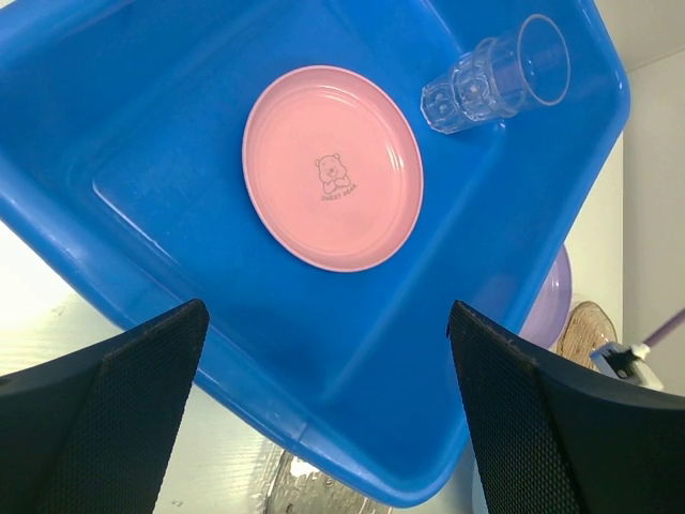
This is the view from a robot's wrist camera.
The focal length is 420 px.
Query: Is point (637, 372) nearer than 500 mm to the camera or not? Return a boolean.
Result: true
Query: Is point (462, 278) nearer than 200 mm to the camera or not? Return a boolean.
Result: false
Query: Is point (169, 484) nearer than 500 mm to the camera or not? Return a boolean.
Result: true
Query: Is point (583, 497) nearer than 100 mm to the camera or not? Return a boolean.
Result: true
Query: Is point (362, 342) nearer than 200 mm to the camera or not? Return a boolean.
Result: false
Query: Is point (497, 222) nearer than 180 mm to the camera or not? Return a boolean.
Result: false
